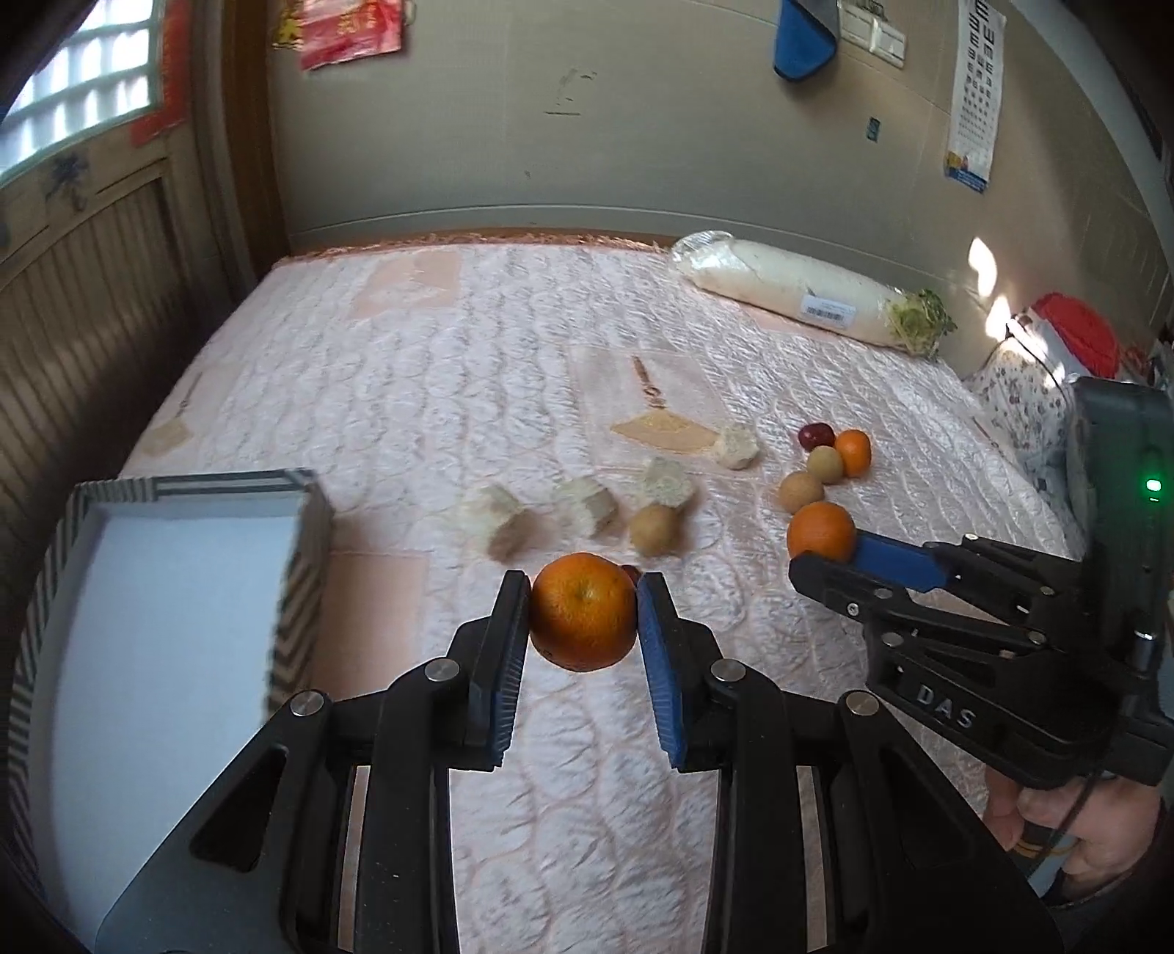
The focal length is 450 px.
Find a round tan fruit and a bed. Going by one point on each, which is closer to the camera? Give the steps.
Round tan fruit: pixel (652, 529), depth: about 21.5 cm
Bed: pixel (412, 382), depth: about 29.9 cm
Comparison: 21.5 < 29.9
Answer: round tan fruit
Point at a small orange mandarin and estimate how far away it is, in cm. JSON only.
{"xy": [852, 452], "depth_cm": 26.0}
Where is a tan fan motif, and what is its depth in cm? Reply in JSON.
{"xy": [664, 430], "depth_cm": 28.7}
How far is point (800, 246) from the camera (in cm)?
71.7
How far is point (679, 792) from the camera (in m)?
0.149
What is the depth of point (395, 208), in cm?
58.9
